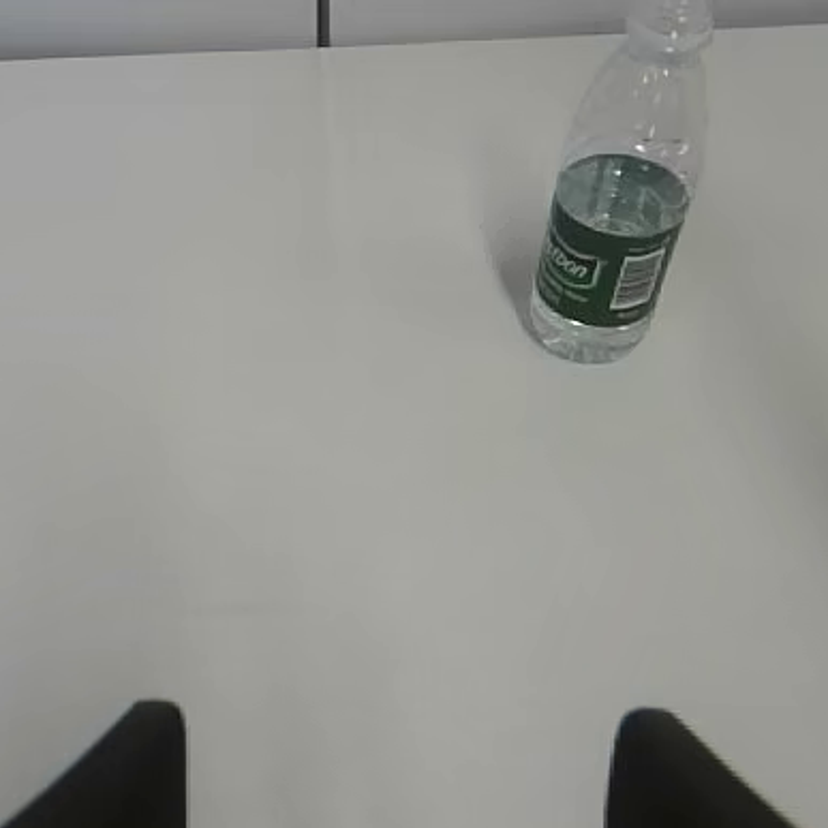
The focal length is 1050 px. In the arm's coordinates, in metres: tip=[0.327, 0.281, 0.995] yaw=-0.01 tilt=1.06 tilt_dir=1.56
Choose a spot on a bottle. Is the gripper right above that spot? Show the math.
Bottle: at (623, 204)
Where the gripper would land: below the picture
Error right in the picture ~ 0.093 m
Error up in the picture ~ 0.316 m
Picture right, in the arm's axes = (cos(yaw), sin(yaw)) = (cos(-0.01), sin(-0.01)) = (1.000, -0.010)
Picture up, in the arm's axes = (-sin(yaw), cos(yaw)) = (0.010, 1.000)
Move = error right * picture right + error up * picture up = 0.093 * (1.000, -0.010) + 0.316 * (0.010, 1.000) = (0.096, 0.315) m
Goal = tip + move = (0.327, 0.281) + (0.096, 0.315) = (0.423, 0.596) m
Distance to move = sqrt(0.096**2 + 0.315**2) = 0.329 m
Lined up (within 0.02 m)? 0.329 >= 0.02, so no
